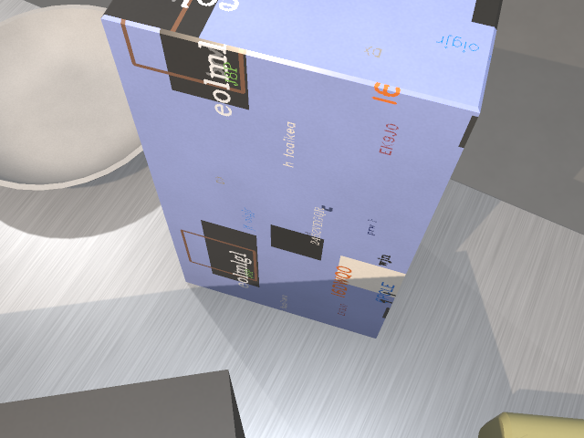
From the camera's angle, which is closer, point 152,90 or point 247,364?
point 152,90

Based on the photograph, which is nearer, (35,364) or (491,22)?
(491,22)

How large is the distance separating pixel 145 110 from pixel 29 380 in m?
0.153

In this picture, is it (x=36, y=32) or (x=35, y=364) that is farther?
(x=36, y=32)

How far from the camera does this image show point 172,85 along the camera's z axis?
16.2 cm

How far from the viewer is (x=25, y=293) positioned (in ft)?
0.939

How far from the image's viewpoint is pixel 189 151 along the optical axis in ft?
0.619

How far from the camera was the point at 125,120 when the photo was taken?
329 millimetres

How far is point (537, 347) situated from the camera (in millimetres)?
280

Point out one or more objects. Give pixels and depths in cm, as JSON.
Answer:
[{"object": "box", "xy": [302, 138], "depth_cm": 16.5}]

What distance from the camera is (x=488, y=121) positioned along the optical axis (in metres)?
1.265

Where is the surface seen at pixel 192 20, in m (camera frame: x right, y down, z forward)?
(-0.024, -0.047, 0.148)

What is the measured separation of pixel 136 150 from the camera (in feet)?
0.980

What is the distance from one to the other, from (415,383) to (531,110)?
1.141 m

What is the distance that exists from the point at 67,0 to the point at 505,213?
134.1 cm

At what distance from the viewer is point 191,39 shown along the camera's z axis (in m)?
0.145

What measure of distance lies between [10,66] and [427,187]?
0.267 metres

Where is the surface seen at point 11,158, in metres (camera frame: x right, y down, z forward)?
(-0.142, -0.031, 0.314)
